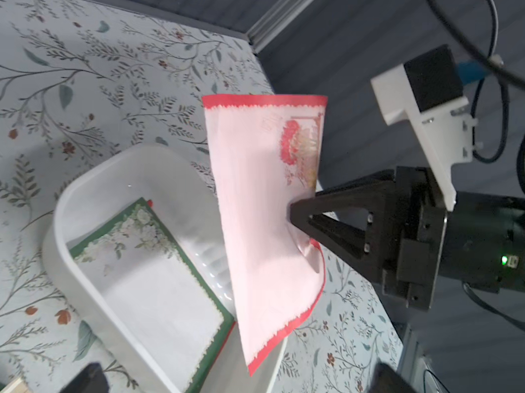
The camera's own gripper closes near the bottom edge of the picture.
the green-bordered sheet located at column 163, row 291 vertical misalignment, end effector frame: 6.0 inches down.
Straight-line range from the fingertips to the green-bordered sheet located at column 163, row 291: 10.3 inches.
